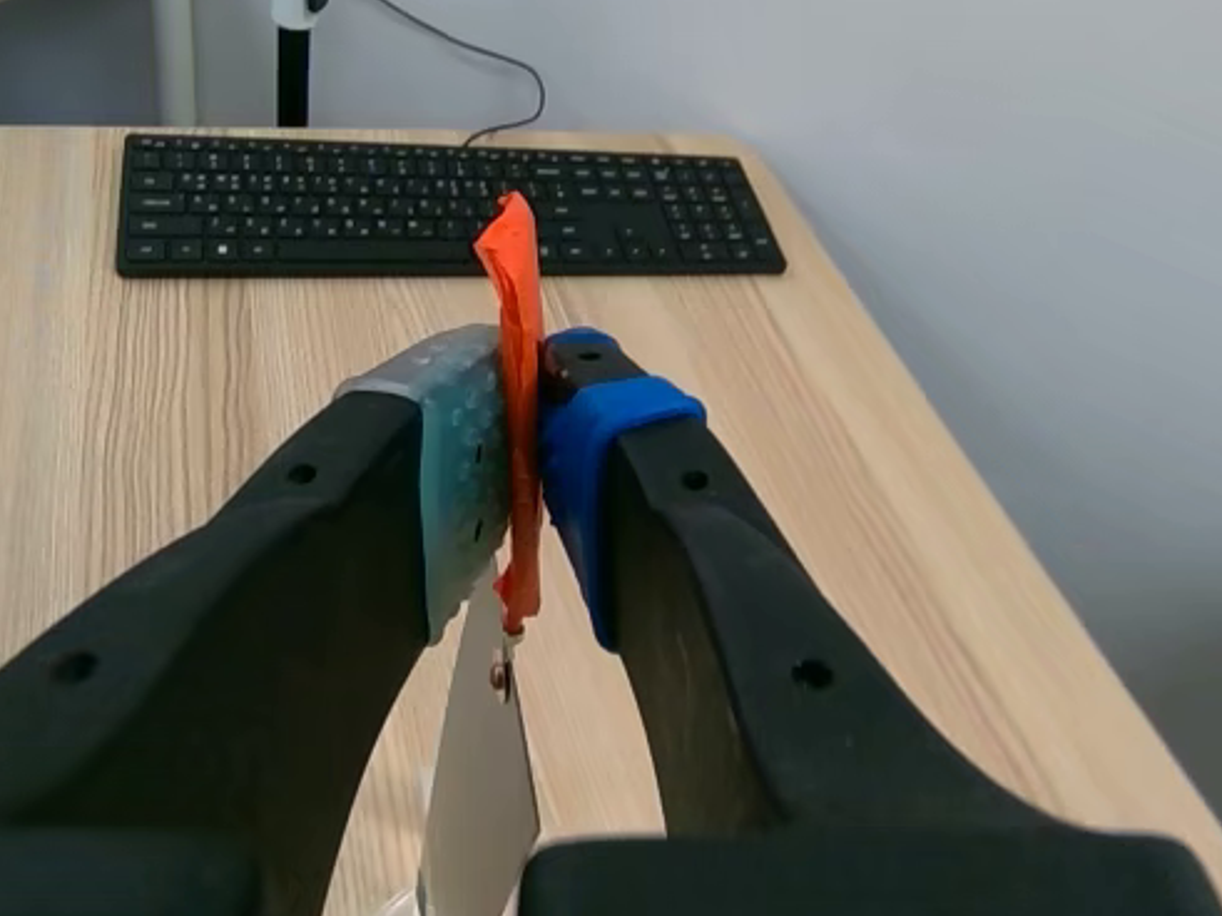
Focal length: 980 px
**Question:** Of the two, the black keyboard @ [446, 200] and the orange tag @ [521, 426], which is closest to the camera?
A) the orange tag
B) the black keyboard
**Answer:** A) the orange tag

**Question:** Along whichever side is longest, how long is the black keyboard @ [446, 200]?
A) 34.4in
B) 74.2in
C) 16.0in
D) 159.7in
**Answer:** C) 16.0in

